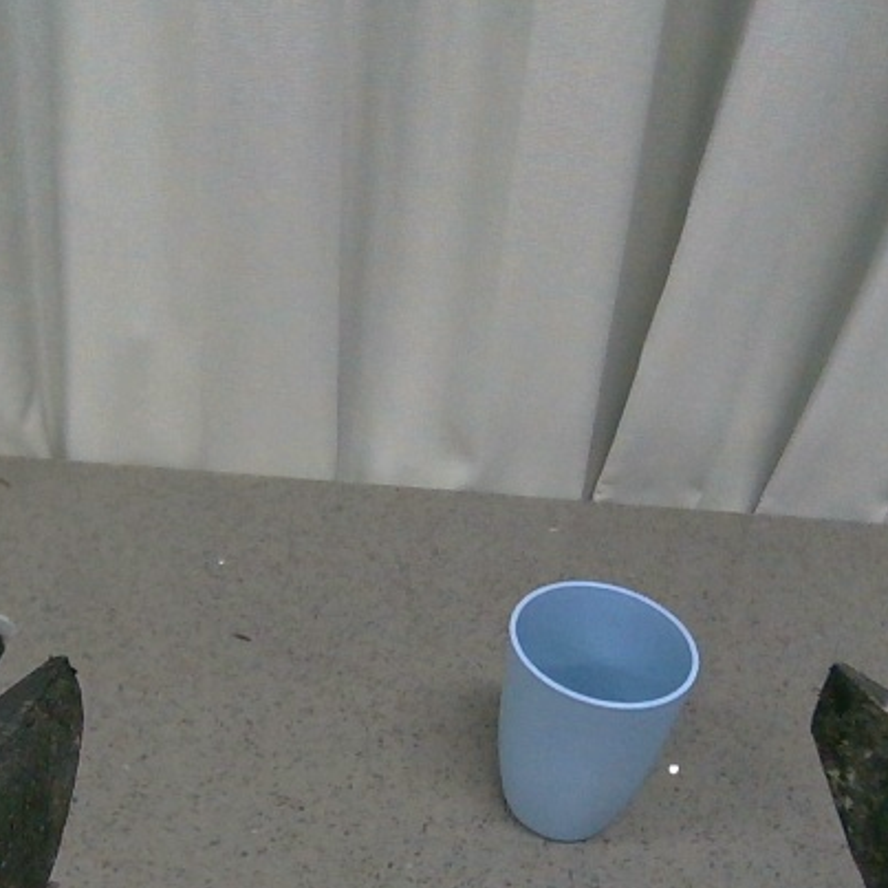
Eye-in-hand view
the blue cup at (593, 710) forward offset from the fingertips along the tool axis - 18.3 centimetres
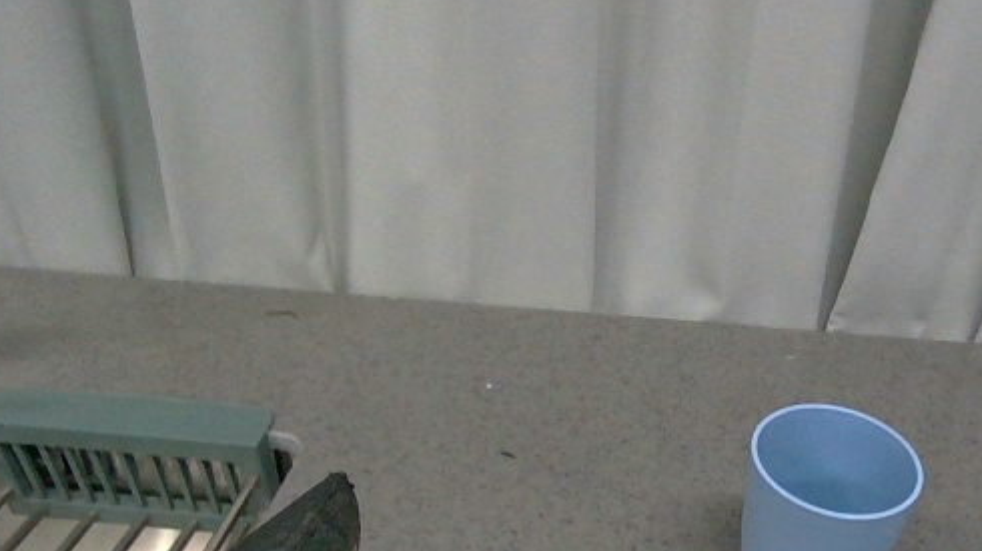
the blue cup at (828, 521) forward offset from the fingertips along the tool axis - 18.3 centimetres
